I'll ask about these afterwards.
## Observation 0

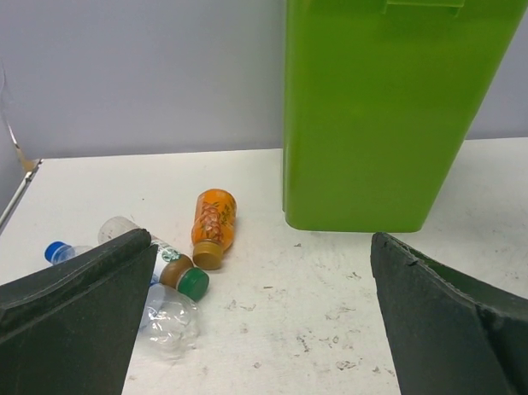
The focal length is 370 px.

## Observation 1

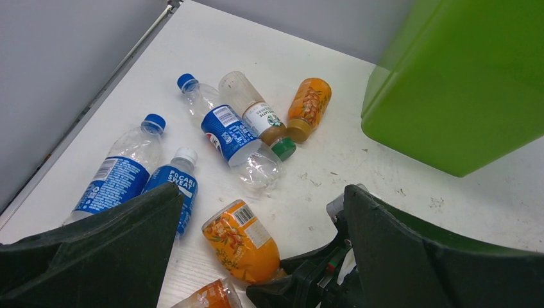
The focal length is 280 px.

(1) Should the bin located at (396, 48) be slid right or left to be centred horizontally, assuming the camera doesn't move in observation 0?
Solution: left
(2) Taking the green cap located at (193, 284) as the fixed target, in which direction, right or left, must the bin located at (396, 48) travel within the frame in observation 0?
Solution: left
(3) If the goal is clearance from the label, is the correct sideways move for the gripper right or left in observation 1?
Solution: right
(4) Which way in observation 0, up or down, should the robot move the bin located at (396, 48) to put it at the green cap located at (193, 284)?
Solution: down
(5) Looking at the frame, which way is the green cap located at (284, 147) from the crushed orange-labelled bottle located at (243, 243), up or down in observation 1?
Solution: up
